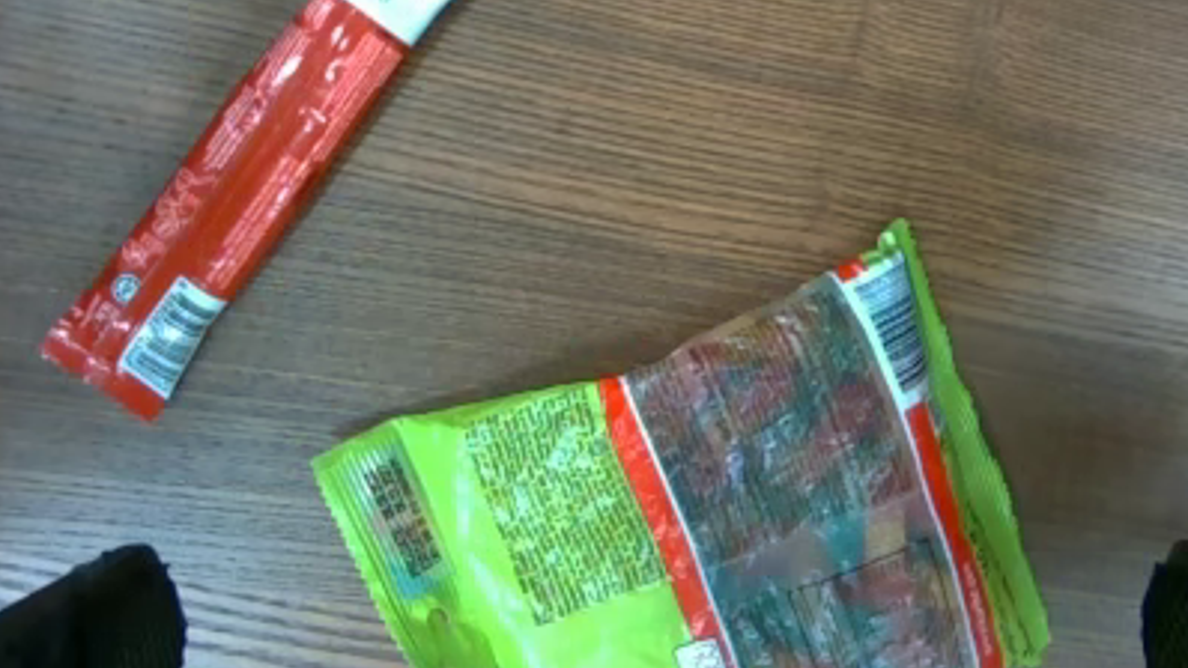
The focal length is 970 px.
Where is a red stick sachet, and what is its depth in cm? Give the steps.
Pixel: (123, 338)
Edges: (216, 119), (311, 187)
Span in pixels = sqrt((311 - 216)^2 + (187 - 119)^2) = 117 px
Physical span: about 2.9 cm
Distance = focal length * physical span / span in pixels = 970 * 2.9 / 117 = 24.0 cm
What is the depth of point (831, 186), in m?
0.277
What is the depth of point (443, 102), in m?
0.261
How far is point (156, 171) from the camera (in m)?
0.254
